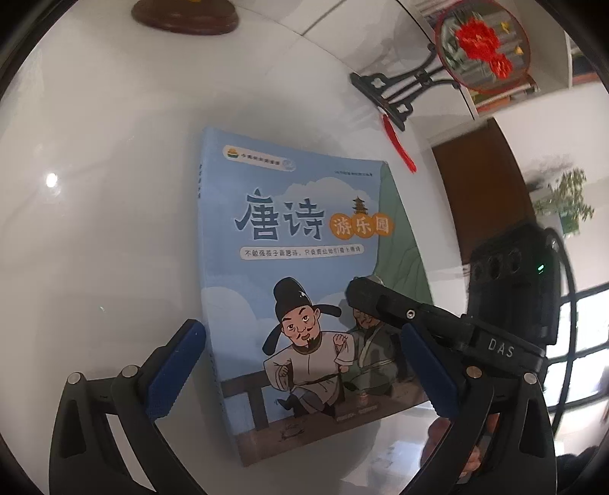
pixel (279, 202) z-depth - 15.2 centimetres
pixel (236, 422) distance from pixel (203, 183) - 13.6 centimetres
true distance pixel (319, 170) to pixel (268, 182) - 4.8 centimetres
